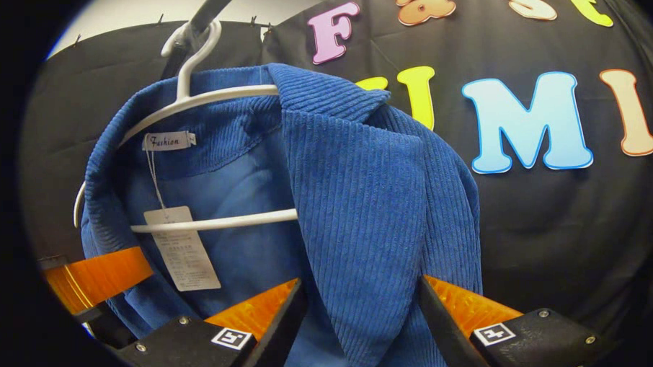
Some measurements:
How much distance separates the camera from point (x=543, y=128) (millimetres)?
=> 361
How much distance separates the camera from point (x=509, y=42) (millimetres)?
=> 384
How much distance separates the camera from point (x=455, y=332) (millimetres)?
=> 65
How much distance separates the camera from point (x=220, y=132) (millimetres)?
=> 155
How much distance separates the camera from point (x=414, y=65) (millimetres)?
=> 616
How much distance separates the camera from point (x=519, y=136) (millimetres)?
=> 414
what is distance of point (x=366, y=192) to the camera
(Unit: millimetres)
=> 115
